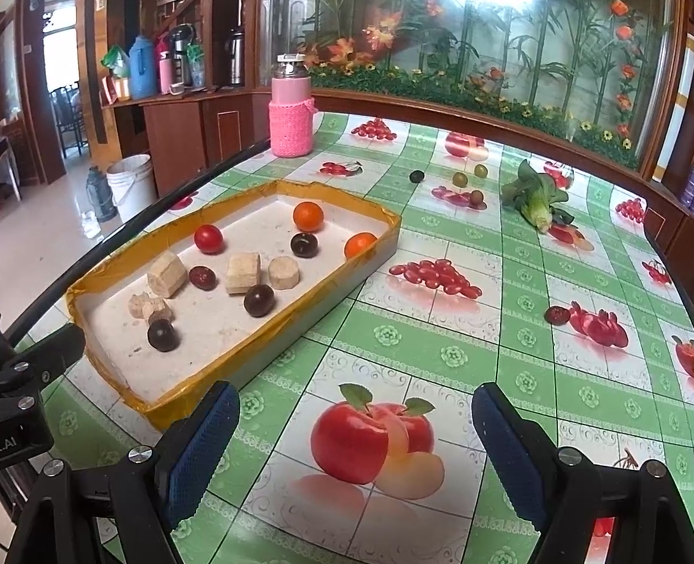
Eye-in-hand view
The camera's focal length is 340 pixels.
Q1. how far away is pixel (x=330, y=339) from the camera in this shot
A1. 26.7 cm

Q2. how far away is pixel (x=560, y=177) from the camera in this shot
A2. 55.1 cm

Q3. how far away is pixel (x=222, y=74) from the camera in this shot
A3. 136.8 cm

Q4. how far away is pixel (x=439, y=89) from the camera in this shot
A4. 117.9 cm

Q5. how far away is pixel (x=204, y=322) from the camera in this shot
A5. 27.0 cm

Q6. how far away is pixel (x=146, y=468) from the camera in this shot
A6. 6.3 cm

